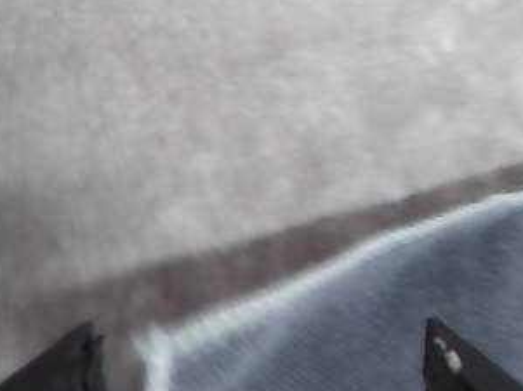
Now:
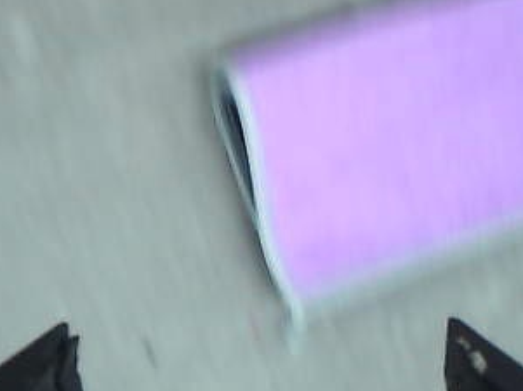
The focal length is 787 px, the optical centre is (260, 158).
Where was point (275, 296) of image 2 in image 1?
out of view
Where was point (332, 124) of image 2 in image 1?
out of view
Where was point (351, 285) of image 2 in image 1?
out of view
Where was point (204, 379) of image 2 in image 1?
out of view
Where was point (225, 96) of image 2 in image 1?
out of view
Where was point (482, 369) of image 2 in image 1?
on the gripper
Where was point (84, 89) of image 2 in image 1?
out of view
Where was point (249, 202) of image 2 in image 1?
out of view
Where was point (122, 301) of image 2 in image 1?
out of view
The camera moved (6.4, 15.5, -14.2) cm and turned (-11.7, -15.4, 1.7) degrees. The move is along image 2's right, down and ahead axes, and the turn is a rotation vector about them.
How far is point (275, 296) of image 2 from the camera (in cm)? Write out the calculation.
In image 1: out of view, so can't triangulate
Depth ~ 33.4 cm
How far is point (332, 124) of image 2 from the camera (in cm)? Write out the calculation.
In image 1: out of view, so can't triangulate
Depth ~ 32.8 cm
